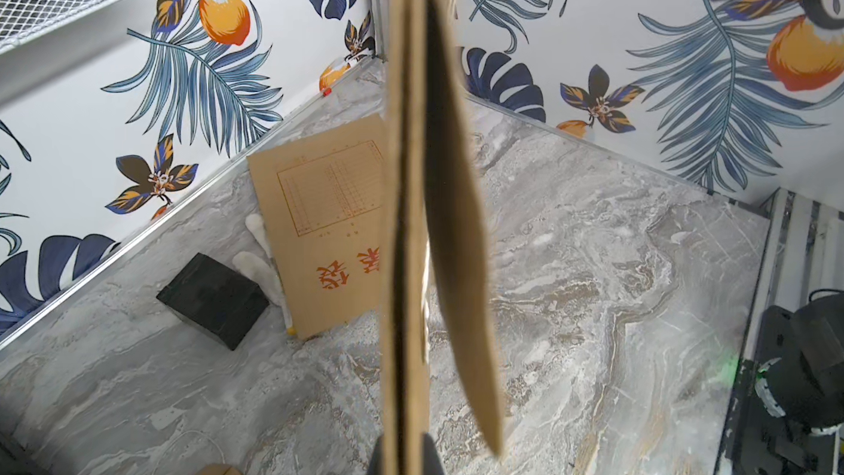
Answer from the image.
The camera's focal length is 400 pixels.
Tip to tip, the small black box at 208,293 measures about 11cm.
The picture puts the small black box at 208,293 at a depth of 47cm.
